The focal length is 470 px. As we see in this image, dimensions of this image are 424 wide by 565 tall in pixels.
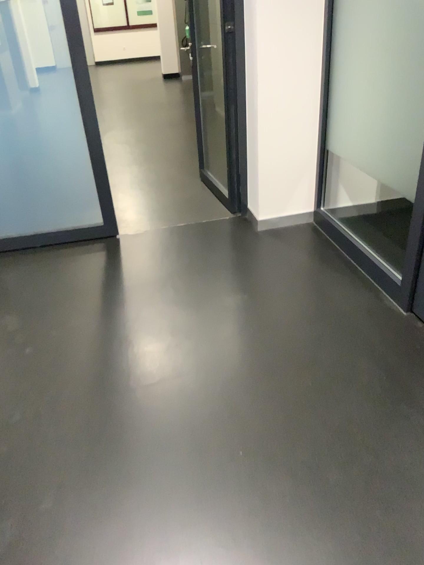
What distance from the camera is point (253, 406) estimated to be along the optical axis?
1.85 metres

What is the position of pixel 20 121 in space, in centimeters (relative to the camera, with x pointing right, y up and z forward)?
(-115, 93, 285)

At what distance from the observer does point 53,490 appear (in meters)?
1.59

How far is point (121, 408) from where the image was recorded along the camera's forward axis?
6.20 feet

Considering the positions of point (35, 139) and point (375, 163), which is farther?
point (35, 139)

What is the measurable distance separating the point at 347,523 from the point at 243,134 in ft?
7.80

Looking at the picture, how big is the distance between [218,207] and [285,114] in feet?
3.16

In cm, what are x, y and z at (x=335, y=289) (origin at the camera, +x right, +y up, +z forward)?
(66, -7, 251)

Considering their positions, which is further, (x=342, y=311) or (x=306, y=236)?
(x=306, y=236)

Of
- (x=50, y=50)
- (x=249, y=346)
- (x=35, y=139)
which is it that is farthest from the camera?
(x=35, y=139)

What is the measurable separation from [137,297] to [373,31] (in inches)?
69.4

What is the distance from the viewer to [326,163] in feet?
10.1

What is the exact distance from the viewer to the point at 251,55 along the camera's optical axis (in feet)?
9.06

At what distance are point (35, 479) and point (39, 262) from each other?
1676mm

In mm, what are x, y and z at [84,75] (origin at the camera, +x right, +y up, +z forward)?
(-752, 1192, 2797)

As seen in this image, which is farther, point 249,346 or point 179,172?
point 179,172

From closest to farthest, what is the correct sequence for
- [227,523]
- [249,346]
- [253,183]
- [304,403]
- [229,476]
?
[227,523]
[229,476]
[304,403]
[249,346]
[253,183]

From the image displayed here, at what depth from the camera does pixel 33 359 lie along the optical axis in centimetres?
219

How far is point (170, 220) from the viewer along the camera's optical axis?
347cm

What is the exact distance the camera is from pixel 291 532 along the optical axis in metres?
1.42

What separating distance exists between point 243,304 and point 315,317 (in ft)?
1.24

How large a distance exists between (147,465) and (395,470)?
83 centimetres

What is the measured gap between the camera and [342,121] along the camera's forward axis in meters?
2.90
